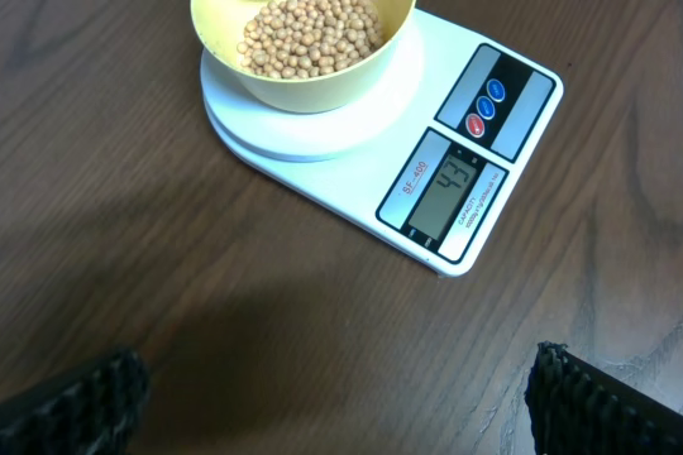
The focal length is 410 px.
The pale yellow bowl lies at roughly 214 millimeters from the camera.
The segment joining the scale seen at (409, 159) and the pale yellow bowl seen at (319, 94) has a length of 68 millimeters.
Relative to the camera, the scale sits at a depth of 247 millimeters.
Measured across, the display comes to 20 millimeters.
